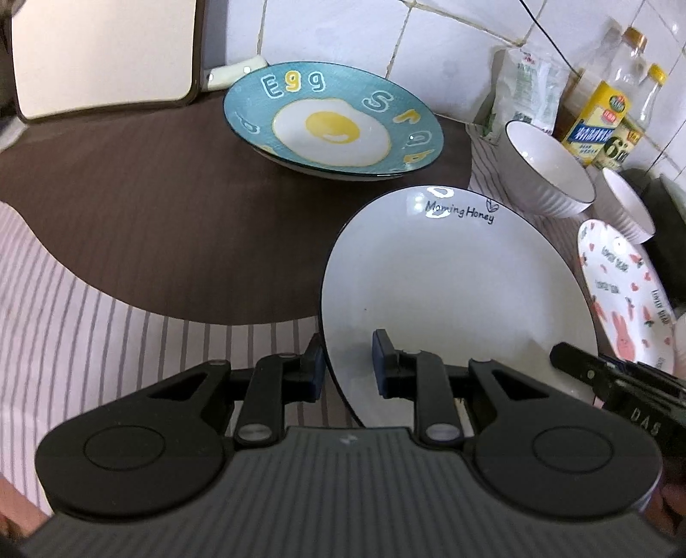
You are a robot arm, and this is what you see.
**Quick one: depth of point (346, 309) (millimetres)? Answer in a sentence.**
The camera is separated from point (346, 309) by 165 millimetres.

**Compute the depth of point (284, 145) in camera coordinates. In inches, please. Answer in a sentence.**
The estimated depth of point (284, 145) from the camera is 9.9 inches.

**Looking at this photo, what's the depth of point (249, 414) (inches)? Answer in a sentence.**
The camera is separated from point (249, 414) by 2.6 inches.

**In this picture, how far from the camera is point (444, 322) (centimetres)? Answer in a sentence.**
Point (444, 322) has a depth from the camera of 19.2 centimetres.

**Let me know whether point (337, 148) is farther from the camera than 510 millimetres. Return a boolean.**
false

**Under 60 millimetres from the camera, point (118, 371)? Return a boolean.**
false

